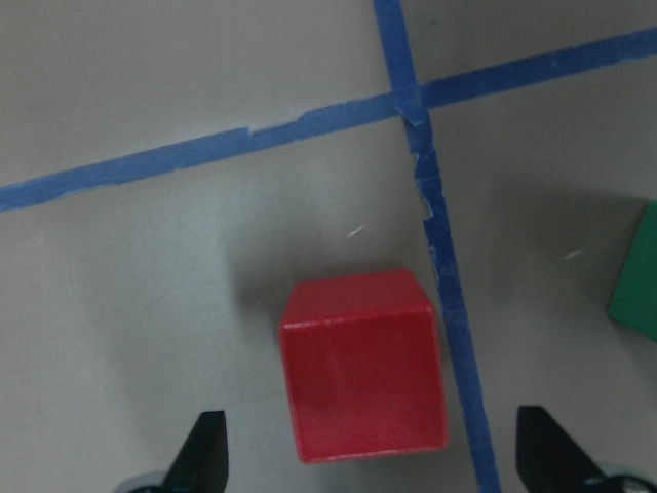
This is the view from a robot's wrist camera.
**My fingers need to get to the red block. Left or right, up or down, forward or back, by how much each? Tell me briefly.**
It's 0.4 centimetres left, 3.2 centimetres up and 1.3 centimetres back.

